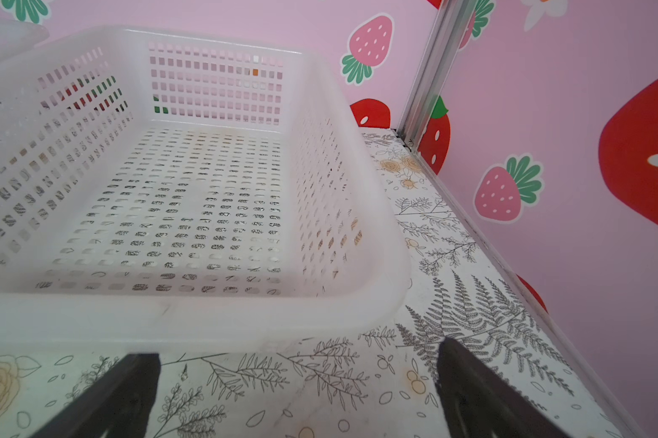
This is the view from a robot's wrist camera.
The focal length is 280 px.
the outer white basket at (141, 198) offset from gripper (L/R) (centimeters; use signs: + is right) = -14
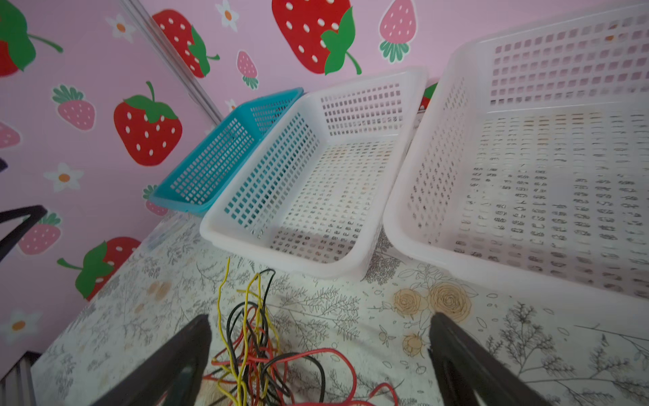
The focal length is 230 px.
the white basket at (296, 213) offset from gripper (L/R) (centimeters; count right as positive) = -4
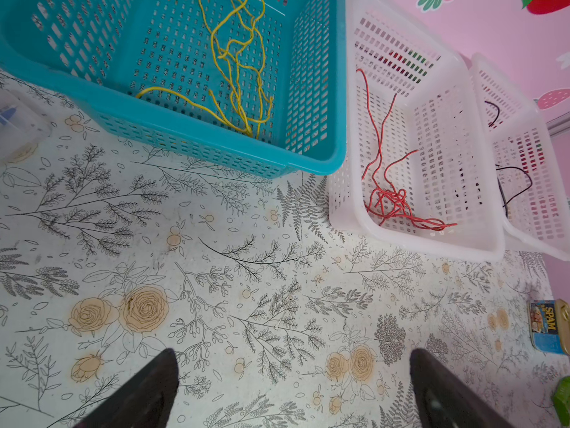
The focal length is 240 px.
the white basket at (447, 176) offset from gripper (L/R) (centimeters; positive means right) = 26
